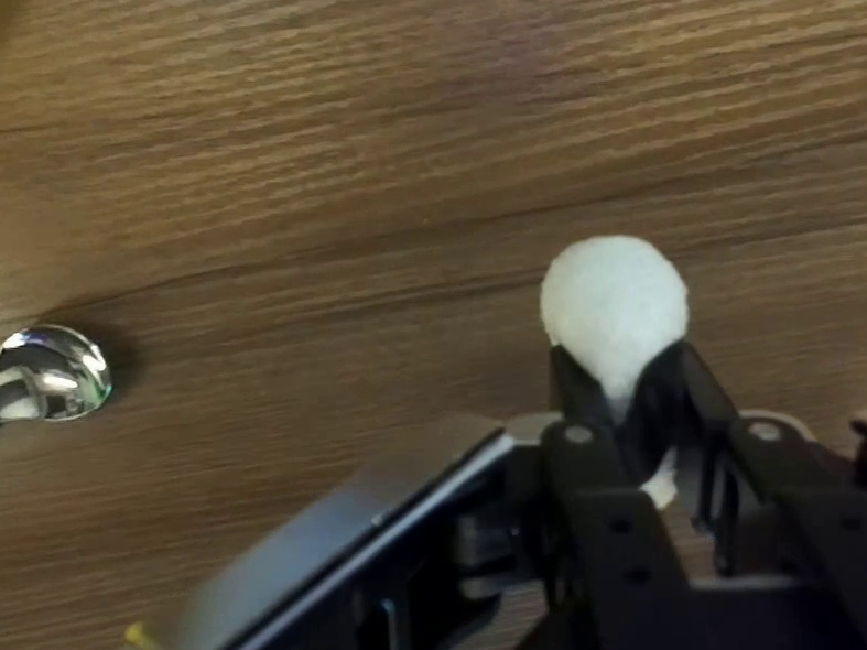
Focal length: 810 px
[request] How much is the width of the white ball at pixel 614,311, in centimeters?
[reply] Roughly 2.8 cm.
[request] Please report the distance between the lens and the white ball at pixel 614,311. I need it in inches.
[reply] About 6.2 in from the camera.
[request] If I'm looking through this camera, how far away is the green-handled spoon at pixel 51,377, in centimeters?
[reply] Close to 23.6 cm.
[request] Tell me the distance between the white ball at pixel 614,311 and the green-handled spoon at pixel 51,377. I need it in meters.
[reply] About 0.173 m apart.
